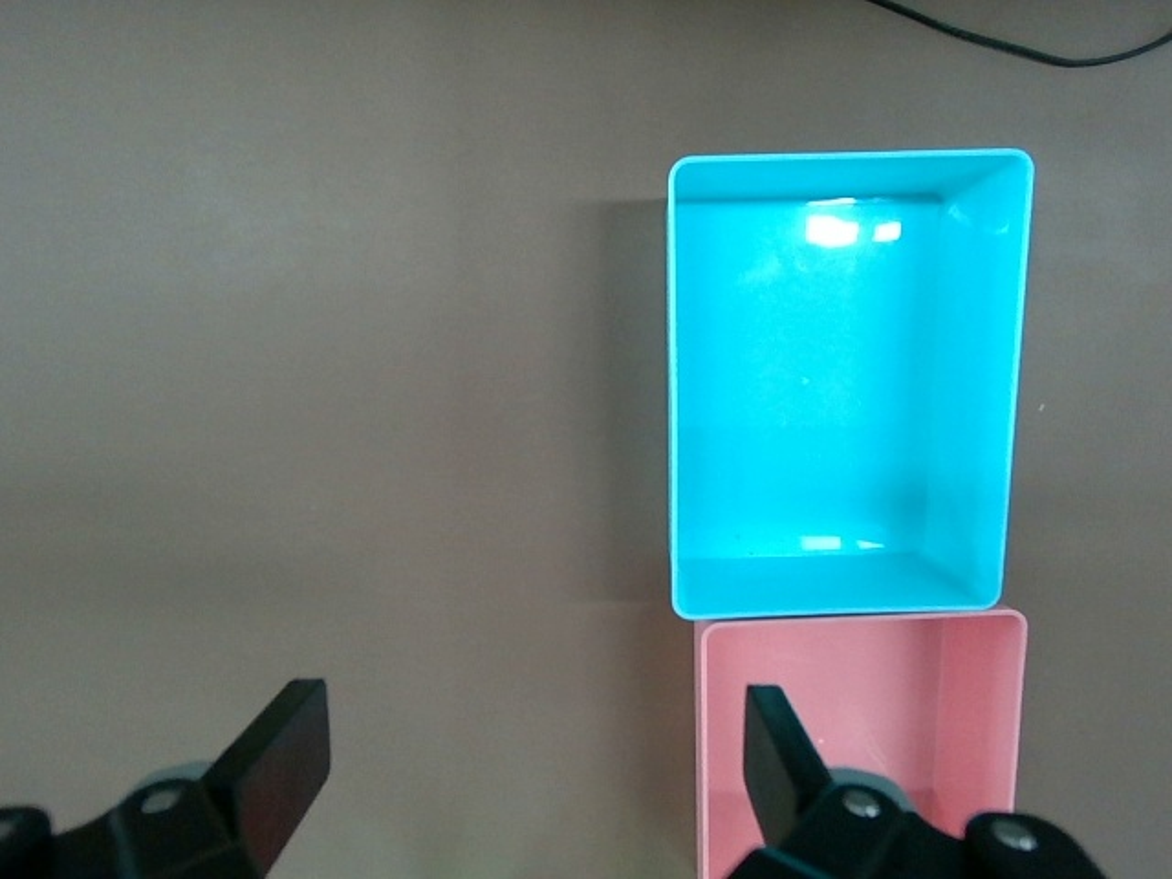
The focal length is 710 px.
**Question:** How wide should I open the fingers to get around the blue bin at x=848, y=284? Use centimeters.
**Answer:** About 24.8 cm.

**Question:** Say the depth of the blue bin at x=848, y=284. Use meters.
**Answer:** The camera is 0.568 m from the blue bin at x=848, y=284.

